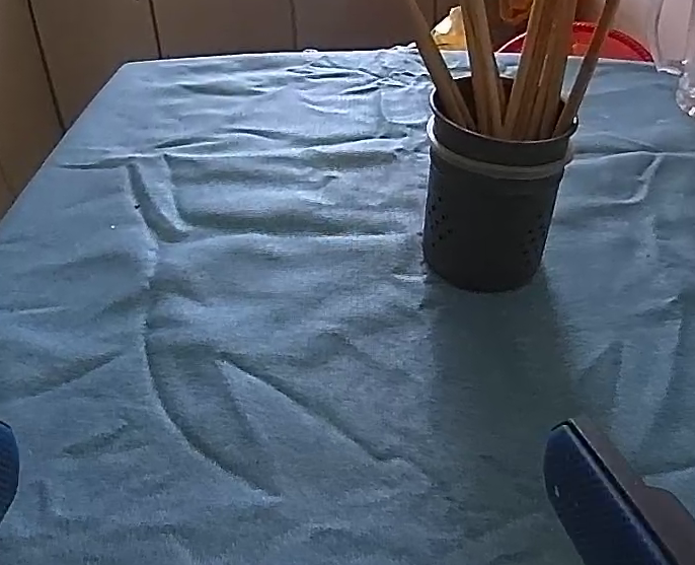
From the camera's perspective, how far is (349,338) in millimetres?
337

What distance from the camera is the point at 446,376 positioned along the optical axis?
316 mm

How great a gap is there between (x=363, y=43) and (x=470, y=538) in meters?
1.50

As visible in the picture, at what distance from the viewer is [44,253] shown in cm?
39.2

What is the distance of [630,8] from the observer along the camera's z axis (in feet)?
3.48

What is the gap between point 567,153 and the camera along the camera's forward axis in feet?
1.05

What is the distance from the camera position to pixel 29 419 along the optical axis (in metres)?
0.29

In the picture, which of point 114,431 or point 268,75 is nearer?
point 114,431

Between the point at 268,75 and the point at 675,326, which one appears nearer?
the point at 675,326

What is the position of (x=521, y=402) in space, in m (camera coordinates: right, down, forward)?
(0.088, 0.060, 0.303)

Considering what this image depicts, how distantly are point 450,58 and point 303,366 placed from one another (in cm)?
43.1

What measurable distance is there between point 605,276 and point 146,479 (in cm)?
29.0

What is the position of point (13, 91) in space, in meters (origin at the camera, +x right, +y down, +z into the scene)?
(-0.868, -0.494, 1.408)

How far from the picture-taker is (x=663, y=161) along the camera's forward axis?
47.2 centimetres

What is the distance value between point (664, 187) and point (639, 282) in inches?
4.94

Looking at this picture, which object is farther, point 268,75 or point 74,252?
point 268,75

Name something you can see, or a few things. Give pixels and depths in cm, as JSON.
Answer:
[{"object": "blue cloth", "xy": [289, 376], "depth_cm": 31.8}]

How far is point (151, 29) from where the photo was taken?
151.8 centimetres
